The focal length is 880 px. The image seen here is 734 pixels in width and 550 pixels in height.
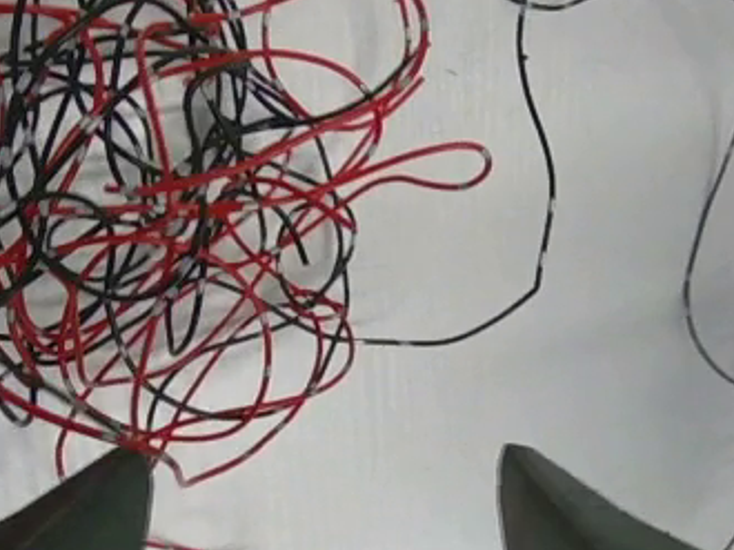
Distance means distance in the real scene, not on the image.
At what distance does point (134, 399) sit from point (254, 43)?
0.095 meters

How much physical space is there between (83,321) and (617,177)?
0.604 feet

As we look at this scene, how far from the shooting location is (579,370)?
309 millimetres

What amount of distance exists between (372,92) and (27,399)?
0.400 feet

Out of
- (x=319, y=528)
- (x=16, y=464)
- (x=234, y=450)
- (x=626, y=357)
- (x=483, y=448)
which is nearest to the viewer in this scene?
(x=16, y=464)

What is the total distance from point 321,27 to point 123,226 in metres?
0.073

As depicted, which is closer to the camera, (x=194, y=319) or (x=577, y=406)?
(x=194, y=319)

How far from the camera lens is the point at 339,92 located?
0.238 m

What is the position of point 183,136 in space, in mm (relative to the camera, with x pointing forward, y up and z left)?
(215, 34, 47)

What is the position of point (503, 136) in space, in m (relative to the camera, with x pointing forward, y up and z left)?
(0.271, 0.041, -0.040)

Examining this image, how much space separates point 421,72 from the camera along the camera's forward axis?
0.251 m

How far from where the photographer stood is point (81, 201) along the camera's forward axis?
0.667 feet

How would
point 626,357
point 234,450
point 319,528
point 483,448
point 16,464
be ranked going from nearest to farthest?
point 16,464, point 234,450, point 319,528, point 483,448, point 626,357

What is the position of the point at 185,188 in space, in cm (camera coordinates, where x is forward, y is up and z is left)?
(21.7, 2.1, 4.7)

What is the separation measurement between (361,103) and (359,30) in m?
0.019

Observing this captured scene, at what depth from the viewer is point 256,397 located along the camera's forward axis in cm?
23.9

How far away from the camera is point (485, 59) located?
262 mm

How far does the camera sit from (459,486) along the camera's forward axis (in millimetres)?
288

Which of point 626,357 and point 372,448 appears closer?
point 372,448

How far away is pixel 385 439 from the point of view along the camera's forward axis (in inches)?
10.52

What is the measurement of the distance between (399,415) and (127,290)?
9.7 cm

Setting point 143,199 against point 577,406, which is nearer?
point 143,199

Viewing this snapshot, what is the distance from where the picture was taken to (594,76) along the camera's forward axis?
28.7 cm
